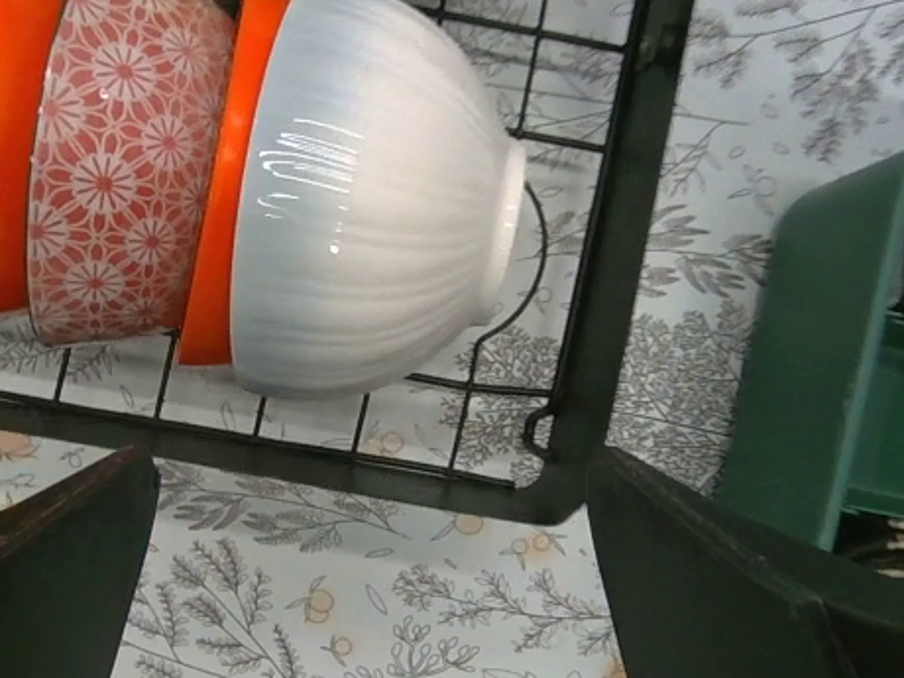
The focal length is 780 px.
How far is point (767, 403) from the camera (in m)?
0.28
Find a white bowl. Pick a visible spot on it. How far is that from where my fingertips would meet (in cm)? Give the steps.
Where the fingertips would meet: pixel (368, 466), depth ≈ 14.9 cm
White bowl: pixel (382, 199), depth ≈ 17.4 cm
Forward = object depth - fingertip depth = 17.4 - 14.9 = 2.5 cm
Right of the fingertips ≈ 0.3 cm
Down from the fingertips ≈ -5.7 cm
Straight-line distance = √(forward² + right² + down²) = √(2.5² + 0.3² + (-5.7)²) = 6.2 cm
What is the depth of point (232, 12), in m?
0.29
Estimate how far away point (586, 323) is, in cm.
26.8
